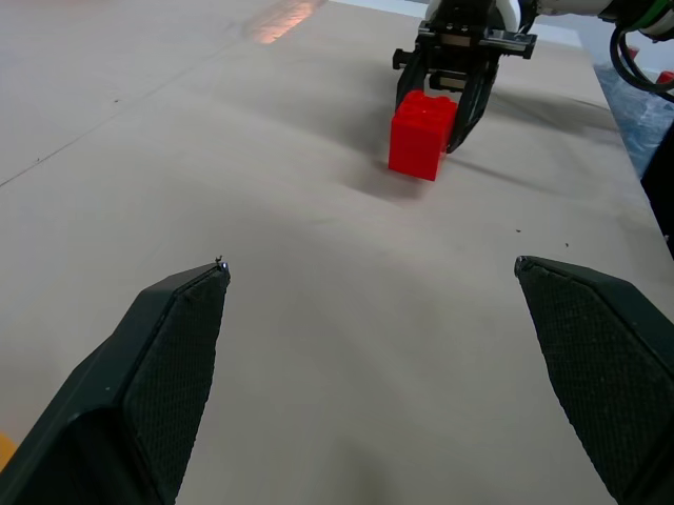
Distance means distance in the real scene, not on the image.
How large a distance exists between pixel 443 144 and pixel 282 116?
14.9 centimetres

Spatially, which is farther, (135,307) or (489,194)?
(489,194)

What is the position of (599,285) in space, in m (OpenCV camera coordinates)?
(0.047, 0.006, 0.074)

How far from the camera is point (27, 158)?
11.28 inches

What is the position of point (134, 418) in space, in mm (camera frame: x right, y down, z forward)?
(-28, 23, 58)

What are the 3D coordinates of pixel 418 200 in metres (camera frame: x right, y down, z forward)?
(0.054, -0.036, 0.278)

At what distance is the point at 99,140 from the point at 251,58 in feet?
0.653

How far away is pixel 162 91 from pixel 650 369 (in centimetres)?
40.4

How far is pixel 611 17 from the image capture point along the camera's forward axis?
313 mm

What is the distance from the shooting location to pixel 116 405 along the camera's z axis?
0.055m

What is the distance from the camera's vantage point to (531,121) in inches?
14.56

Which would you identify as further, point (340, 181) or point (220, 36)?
point (220, 36)

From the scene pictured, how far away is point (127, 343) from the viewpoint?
0.210 feet

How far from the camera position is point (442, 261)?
0.238 meters

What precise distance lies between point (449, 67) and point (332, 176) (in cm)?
11.6

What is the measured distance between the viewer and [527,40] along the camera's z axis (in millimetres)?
261

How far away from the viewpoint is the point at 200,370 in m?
0.081

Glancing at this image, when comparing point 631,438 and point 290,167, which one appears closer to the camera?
point 631,438

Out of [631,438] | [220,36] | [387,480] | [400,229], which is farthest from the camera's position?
[220,36]

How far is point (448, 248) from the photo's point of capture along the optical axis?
0.809ft

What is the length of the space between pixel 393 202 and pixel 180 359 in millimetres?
219

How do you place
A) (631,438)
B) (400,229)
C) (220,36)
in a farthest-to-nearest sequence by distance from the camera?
(220,36), (400,229), (631,438)
